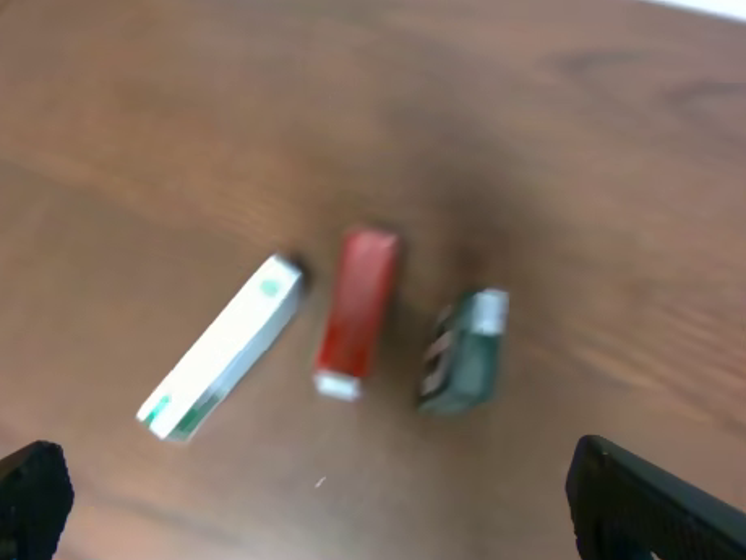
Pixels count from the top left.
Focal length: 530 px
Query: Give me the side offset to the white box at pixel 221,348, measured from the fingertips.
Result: 5.0cm to the left
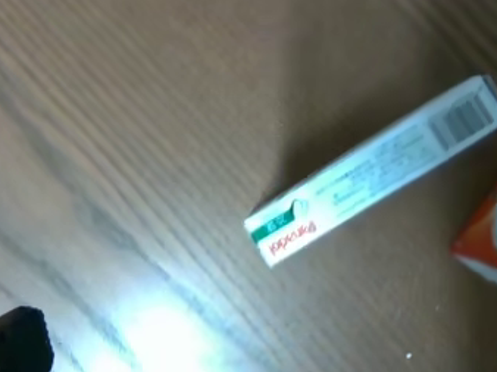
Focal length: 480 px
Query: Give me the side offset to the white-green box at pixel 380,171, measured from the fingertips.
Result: 4.9cm to the right
